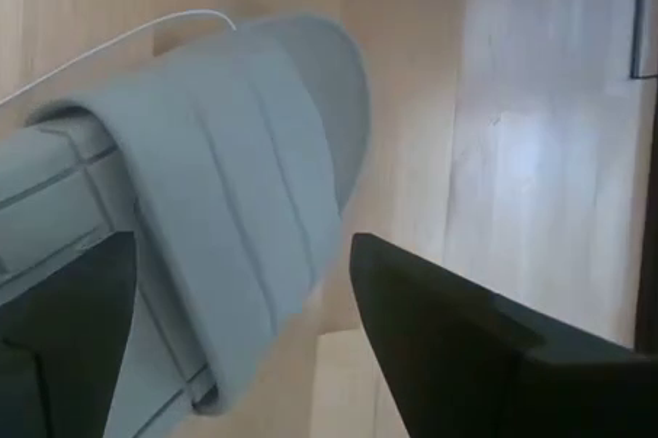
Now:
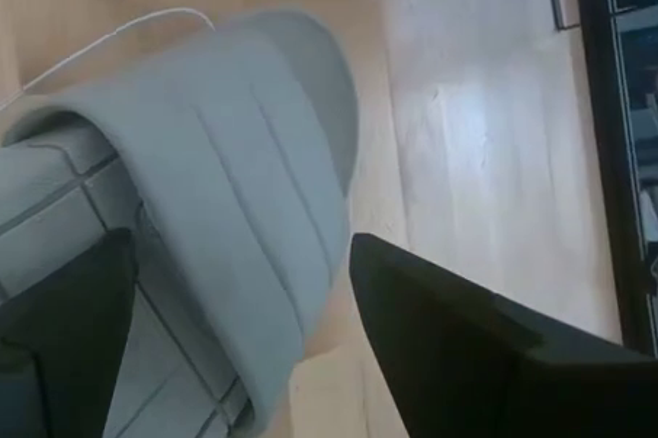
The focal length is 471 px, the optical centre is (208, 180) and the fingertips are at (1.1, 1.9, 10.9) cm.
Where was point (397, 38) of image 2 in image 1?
[471, 60]
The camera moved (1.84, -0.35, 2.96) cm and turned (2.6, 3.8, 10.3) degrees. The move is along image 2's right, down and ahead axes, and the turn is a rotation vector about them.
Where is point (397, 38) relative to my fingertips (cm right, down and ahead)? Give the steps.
Match in image 1: (471, 60)
Lens distortion: small, but the parallax is too slight for a reliable depth
Depth ≈ 25.6 cm
Right of the camera = (x − centre x) × depth / focal length = (397 − 208) × 25.6 / 471 = 10.3 cm
Down from the camera = (y − centre y) × depth / focal length = (38 − 180) × 25.6 / 471 = -7.7 cm
From the fingertips = (right, down, depth) − fingertips = (10.3, -7.7, 25.6) − (1.1, 1.9, 10.9) = (9.2, -9.6, 14.7) cm
Would closing now pinch that exact spot? no
